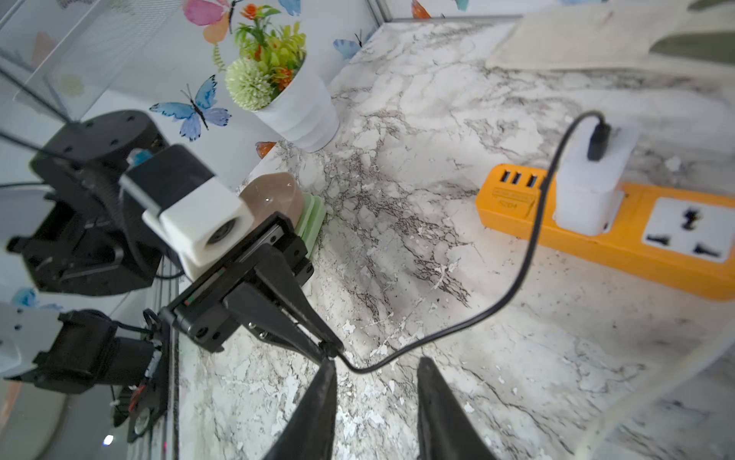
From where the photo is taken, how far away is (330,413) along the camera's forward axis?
8.5 centimetres

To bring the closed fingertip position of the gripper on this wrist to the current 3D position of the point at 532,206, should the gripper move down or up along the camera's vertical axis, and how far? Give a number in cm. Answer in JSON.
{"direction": "up", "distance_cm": 6.7}

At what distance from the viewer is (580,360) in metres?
0.175

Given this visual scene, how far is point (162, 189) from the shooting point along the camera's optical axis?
0.120 m

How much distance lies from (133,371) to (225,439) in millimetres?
219

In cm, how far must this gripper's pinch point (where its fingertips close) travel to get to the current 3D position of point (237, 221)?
9.3

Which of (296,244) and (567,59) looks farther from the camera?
(567,59)

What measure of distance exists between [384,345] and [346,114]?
15.60 inches

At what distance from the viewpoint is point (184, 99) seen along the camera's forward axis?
53.7 centimetres

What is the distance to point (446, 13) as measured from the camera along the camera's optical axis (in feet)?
1.641

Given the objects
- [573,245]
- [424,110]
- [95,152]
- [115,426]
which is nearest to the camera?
[95,152]

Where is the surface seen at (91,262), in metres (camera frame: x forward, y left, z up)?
(0.190, 0.206, -0.023)

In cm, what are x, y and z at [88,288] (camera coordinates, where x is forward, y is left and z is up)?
(19.1, 20.9, -4.2)

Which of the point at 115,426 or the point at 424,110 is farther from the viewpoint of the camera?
the point at 115,426

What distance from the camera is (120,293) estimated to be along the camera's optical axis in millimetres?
202

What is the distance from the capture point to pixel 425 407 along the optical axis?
7.9cm

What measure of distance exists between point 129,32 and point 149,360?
45.2 cm

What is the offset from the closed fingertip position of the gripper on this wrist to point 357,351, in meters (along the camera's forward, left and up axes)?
(0.165, 0.012, -0.065)

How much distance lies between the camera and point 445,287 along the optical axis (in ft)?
0.802

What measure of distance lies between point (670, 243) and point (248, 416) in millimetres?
399

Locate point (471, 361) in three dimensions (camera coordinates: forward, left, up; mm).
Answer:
(206, -82, -99)

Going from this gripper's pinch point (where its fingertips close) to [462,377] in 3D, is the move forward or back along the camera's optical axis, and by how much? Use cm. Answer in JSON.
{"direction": "forward", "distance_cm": 11.0}

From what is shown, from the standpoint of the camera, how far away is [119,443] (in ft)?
1.270

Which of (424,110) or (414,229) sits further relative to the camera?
(424,110)

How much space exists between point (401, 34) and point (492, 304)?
1.755 feet

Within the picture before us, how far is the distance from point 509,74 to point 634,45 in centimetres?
11.3

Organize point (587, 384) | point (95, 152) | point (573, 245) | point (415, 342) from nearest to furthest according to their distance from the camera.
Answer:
point (95, 152), point (587, 384), point (573, 245), point (415, 342)
